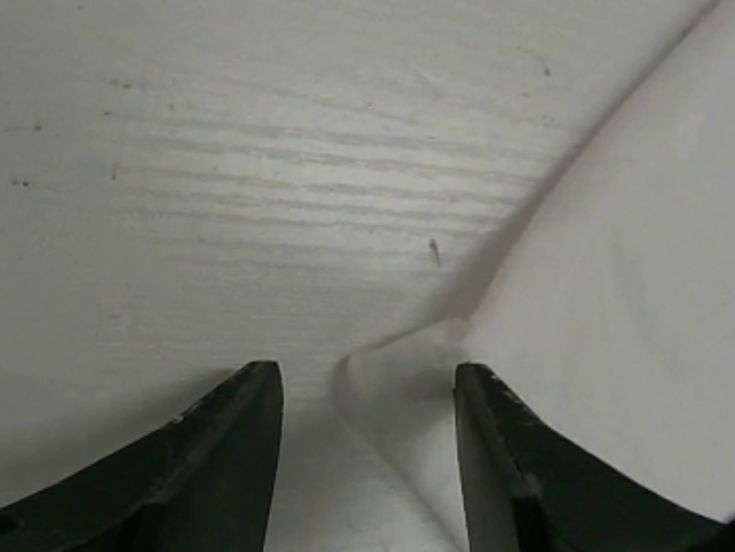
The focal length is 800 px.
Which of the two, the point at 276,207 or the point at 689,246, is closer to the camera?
the point at 276,207

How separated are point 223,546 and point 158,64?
9.1cm

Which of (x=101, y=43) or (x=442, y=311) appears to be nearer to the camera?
(x=101, y=43)

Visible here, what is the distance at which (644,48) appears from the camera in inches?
7.66

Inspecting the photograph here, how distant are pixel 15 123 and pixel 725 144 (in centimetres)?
16.7

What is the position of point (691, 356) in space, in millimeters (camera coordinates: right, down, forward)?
(81, 20, 197)

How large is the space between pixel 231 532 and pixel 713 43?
0.561ft

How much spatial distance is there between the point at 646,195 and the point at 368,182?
7.3 cm

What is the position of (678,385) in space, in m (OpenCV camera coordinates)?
(0.078, 0.027, 0.196)

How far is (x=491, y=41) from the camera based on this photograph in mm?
179

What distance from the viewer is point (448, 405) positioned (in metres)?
0.172

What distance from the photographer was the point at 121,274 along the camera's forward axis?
149mm

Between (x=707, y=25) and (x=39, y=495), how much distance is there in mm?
190

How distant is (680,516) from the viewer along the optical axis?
0.076m

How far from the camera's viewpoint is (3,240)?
0.464ft

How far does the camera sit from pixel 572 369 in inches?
7.26

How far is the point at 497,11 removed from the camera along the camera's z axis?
0.589 ft

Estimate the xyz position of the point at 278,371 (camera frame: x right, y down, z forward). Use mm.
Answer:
(-17, 19, 156)

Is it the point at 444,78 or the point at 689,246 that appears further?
the point at 689,246

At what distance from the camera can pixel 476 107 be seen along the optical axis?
0.177m

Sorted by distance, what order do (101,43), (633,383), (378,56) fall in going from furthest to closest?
(633,383) → (378,56) → (101,43)

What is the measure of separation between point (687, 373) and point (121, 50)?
15.0 centimetres

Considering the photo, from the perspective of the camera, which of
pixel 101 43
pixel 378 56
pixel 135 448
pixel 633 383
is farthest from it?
pixel 633 383
